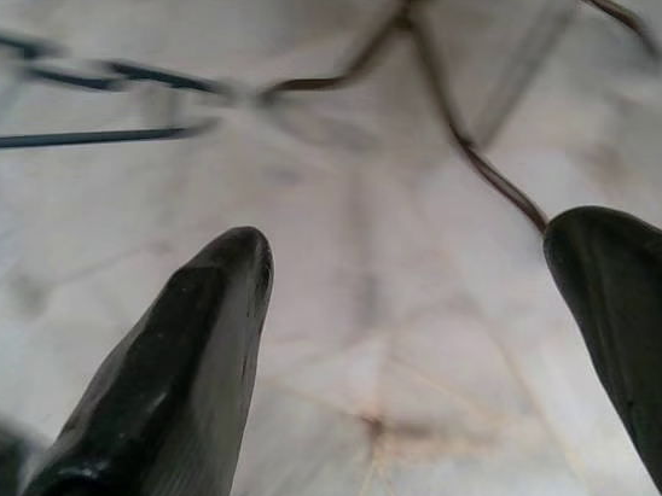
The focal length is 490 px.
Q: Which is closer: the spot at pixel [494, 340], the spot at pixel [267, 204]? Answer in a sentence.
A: In the depth comparison of the spot at pixel [494, 340] and the spot at pixel [267, 204], the closer one is the spot at pixel [494, 340].
